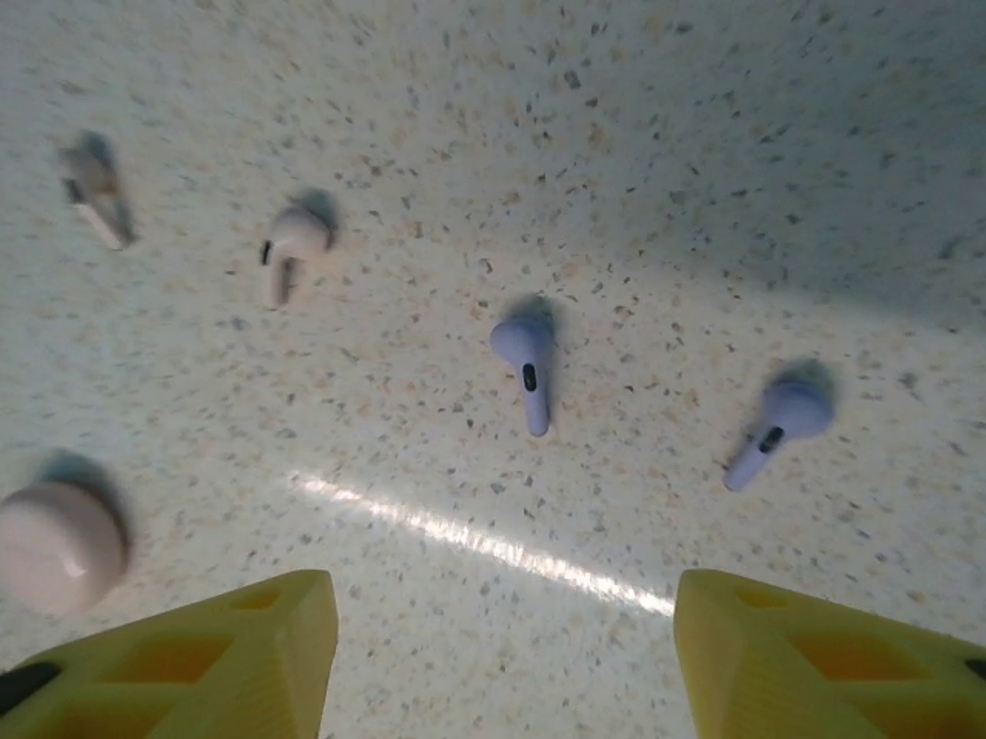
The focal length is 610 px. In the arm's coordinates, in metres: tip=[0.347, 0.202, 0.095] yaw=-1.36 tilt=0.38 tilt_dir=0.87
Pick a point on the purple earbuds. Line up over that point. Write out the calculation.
Purple earbuds: pixel (527, 362)
Spot straight below the gripper: (572, 452)
Gap right in the picture: about -0.011 m
Gap up in the picture: about 0.027 m
Picture right, in the arm's axes = (cos(yaw), sin(yaw)) = (cos(-1.36), sin(-1.36)) = (0.209, -0.978)
Picture up, in the arm's axes = (-sin(yaw), cos(yaw)) = (0.978, 0.209)
Move = gap right * picture right + gap up * picture up = -0.011 * (0.209, -0.978) + 0.027 * (0.978, 0.209) = (0.024, 0.016) m
New position = tip + move = (0.347, 0.202) + (0.024, 0.016) = (0.371, 0.218) m
Distance to move = sqrt(0.024^2 + 0.016^2) = 0.029 m
Lined up before moving (within 0.02 m)? 0.029 >= 0.02, so no
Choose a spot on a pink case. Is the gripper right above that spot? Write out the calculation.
Pink case: pixel (54, 547)
Spot straight below the gripper: (572, 452)
Gap right in the picture: about -0.176 m
Gap up in the picture: about -0.040 m
Picture right, in the arm's axes = (cos(yaw), sin(yaw)) = (cos(-1.36), sin(-1.36)) = (0.209, -0.978)
Picture up, in the arm's axes = (-sin(yaw), cos(yaw)) = (0.978, 0.209)
Move = gap right * picture right + gap up * picture up = -0.176 * (0.209, -0.978) + (-0.040) * (0.978, 0.209) = (-0.076, 0.164) m
New position = tip + move = (0.347, 0.202) + (-0.076, 0.164) = (0.271, 0.366) m
Distance to move = sqrt((-0.076)^2 + 0.164^2) = 0.181 m
Lined up (within 0.02 m)? 0.181 >= 0.02, so no
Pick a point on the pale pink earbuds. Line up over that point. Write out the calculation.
Pale pink earbuds: pixel (293, 239)
Spot straight below the gripper: (572, 452)
Gap right in the picture: about -0.077 m
Gap up in the picture: about 0.060 m
Picture right, in the arm's axes = (cos(yaw), sin(yaw)) = (cos(-1.36), sin(-1.36)) = (0.209, -0.978)
Picture up, in the arm's axes = (-sin(yaw), cos(yaw)) = (0.978, 0.209)
Move = gap right * picture right + gap up * picture up = -0.077 * (0.209, -0.978) + 0.060 * (0.978, 0.209) = (0.043, 0.088) m
New position = tip + move = (0.347, 0.202) + (0.043, 0.088) = (0.390, 0.290) m
Distance to move = sqrt(0.043^2 + 0.088^2) = 0.098 m
Lined up before moving (within 0.02 m)? 0.098 >= 0.02, so no
